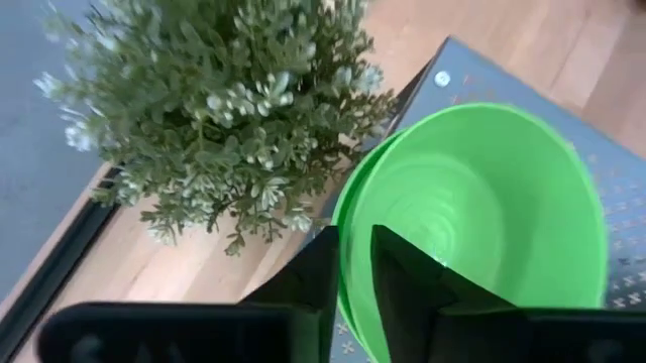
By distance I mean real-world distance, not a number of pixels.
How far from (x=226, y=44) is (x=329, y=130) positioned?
0.211 feet

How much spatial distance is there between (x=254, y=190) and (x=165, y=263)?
0.205m

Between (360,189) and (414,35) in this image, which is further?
(414,35)

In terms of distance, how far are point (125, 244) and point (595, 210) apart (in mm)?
365

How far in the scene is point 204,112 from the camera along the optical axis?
14.5 cm

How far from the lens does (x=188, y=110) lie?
148 mm

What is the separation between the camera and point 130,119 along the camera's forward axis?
158 millimetres

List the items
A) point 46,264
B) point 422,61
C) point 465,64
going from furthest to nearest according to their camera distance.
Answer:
point 422,61 > point 46,264 > point 465,64

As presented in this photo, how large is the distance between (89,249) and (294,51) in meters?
0.301

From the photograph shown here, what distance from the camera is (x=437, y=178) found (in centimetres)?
17.0

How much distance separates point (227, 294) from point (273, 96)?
9.66 inches

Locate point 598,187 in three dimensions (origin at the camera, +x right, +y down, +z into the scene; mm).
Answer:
(177, 1, 210)

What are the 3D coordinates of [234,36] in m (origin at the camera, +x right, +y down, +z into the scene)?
(-0.040, -0.066, 0.143)

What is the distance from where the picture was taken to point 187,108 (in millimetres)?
147

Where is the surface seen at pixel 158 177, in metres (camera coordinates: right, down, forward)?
(-0.087, -0.004, 0.170)

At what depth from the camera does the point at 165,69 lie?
5.65 inches

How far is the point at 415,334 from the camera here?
2.60 inches

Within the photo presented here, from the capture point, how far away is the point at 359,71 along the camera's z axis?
6.75 inches

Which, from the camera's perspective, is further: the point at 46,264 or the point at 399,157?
the point at 46,264

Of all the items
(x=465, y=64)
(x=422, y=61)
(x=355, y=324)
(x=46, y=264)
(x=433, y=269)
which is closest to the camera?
(x=433, y=269)

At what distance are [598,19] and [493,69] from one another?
34.1cm

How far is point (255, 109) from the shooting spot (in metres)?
0.148

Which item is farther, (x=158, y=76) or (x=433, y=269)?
(x=158, y=76)
